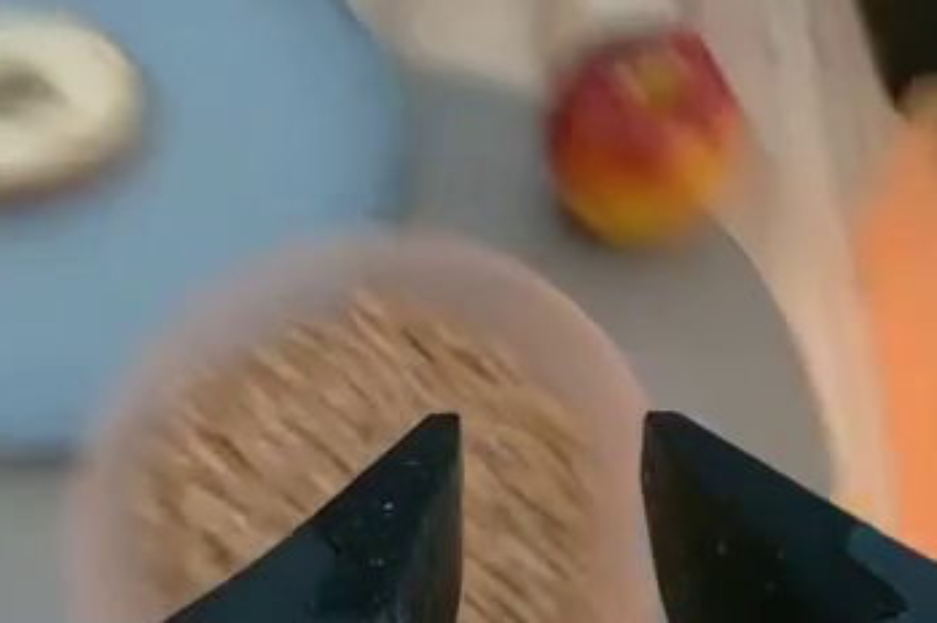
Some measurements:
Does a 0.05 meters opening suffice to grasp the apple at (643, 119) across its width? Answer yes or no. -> No
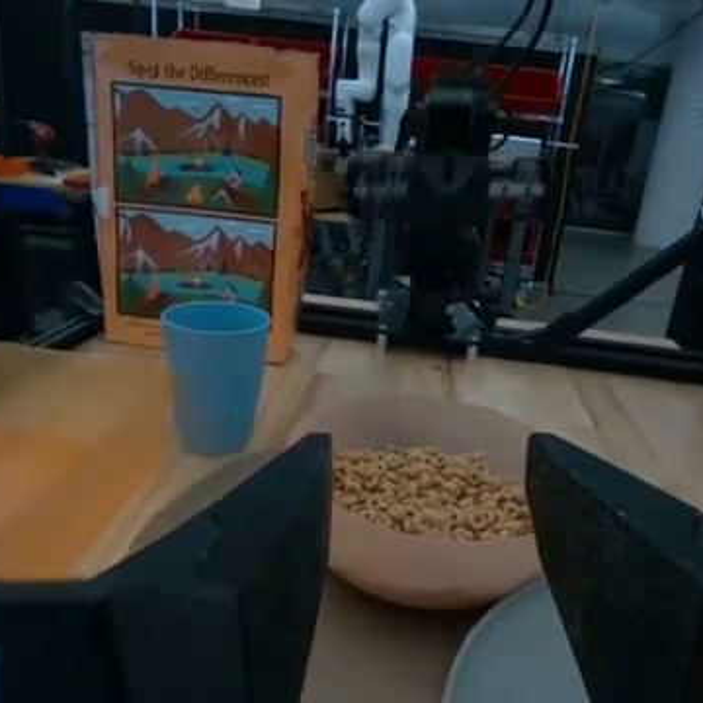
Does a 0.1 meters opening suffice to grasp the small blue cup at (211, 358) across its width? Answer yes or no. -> Yes
